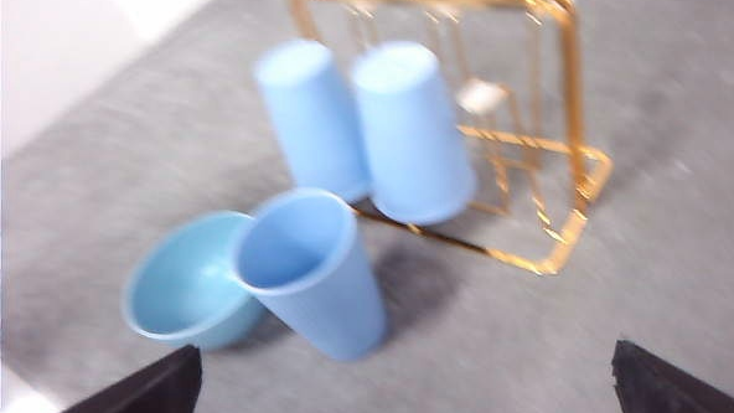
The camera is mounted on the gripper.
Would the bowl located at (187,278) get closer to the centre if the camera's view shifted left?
yes

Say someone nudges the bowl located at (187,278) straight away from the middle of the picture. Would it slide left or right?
left

